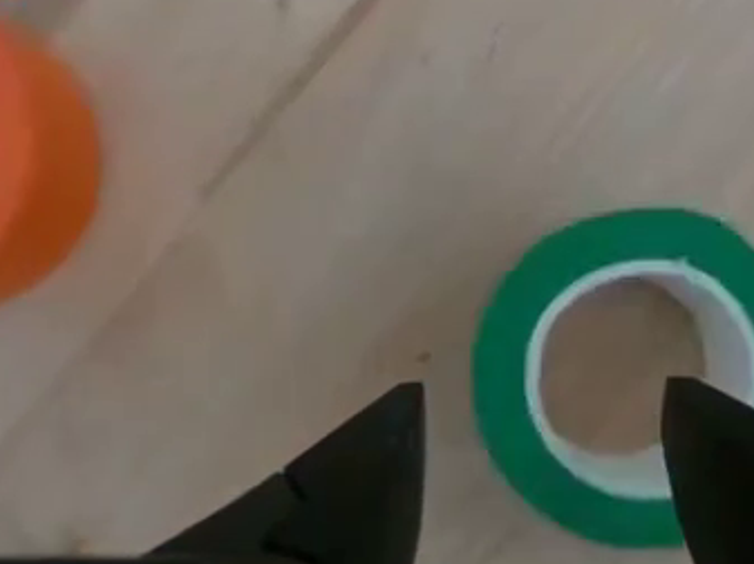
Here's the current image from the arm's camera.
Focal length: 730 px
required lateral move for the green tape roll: right
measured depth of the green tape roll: 13cm
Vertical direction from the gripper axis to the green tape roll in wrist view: up
